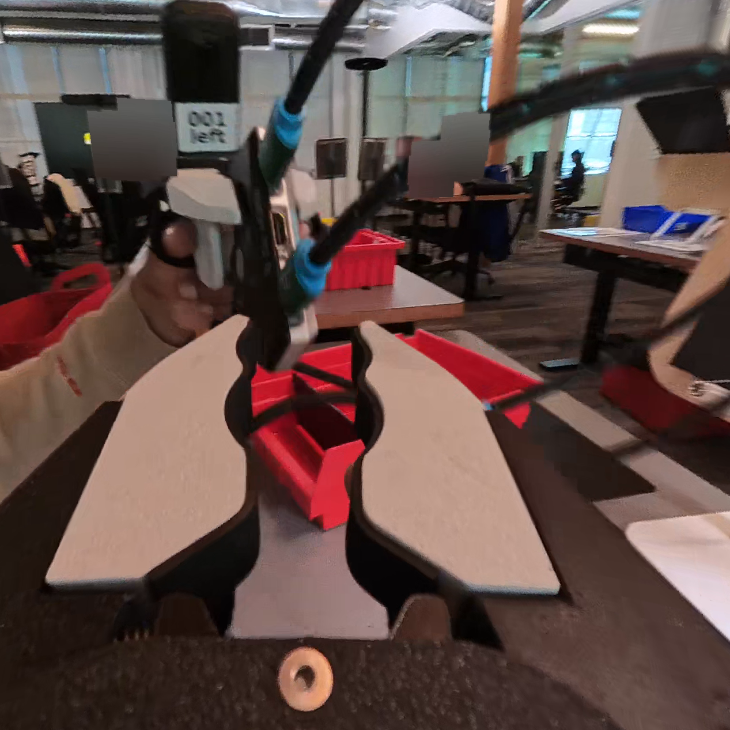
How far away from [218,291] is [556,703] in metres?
0.252

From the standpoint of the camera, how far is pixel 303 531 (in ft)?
1.510

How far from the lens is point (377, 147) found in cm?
367.6

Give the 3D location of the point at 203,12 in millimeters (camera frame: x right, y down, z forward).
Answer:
(-91, -197, 243)

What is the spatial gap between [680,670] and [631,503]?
1.765ft

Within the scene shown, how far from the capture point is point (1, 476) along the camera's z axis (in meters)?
0.340

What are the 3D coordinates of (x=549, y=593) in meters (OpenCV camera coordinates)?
(0.024, 0.030, 0.067)

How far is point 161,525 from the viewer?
0.218 feet

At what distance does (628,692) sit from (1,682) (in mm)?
71

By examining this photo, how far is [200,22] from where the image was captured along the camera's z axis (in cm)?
24.5

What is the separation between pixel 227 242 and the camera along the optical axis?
21.4cm

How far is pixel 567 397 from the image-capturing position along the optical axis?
75.2 cm

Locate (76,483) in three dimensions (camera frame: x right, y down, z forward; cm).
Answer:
(-4.8, 1.9, 7.1)

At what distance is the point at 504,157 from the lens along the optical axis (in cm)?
452.6

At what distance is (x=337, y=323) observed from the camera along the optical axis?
3.021 ft

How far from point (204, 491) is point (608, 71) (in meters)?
0.103
